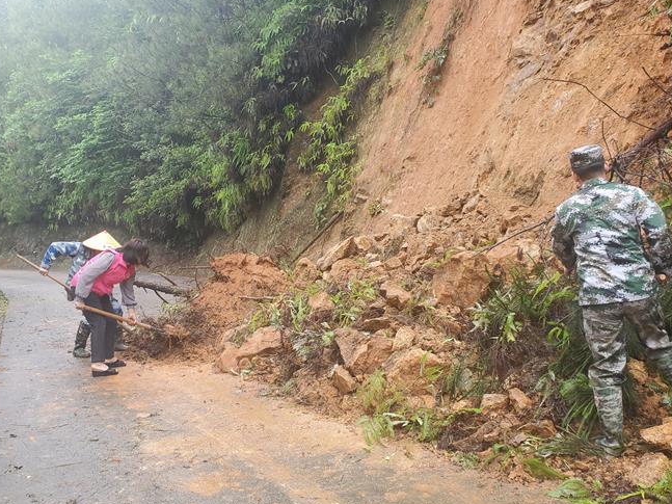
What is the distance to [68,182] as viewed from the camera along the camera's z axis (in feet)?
78.2

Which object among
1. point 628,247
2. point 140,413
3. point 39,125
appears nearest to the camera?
point 628,247

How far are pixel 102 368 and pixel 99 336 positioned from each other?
0.42 metres

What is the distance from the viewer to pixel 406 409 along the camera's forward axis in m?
4.83

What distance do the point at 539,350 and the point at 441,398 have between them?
88 centimetres

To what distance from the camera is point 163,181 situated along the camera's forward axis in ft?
60.6

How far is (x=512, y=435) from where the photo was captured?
165 inches

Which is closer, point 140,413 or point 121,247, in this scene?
point 140,413

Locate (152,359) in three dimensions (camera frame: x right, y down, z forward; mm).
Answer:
(-2516, 1463, 7797)

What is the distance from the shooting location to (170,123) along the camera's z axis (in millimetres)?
17377

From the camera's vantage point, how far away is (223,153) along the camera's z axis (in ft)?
51.5

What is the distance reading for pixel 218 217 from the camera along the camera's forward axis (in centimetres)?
1682

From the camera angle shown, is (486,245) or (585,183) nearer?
(585,183)

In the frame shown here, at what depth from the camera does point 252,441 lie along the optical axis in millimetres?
4763

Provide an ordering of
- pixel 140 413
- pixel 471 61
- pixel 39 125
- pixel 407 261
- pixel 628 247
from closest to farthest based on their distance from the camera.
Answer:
pixel 628 247, pixel 140 413, pixel 407 261, pixel 471 61, pixel 39 125

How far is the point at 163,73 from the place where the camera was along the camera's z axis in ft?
54.6

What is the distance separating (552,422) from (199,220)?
52.3 ft

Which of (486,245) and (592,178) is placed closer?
(592,178)

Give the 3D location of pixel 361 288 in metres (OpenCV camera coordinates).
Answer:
(0.30, 0.43, 6.86)

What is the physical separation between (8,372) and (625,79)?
812 cm

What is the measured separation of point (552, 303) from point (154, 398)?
4049mm

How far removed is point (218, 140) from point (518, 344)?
496 inches

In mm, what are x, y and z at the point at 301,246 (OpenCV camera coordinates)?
(-726, -107, 12130)
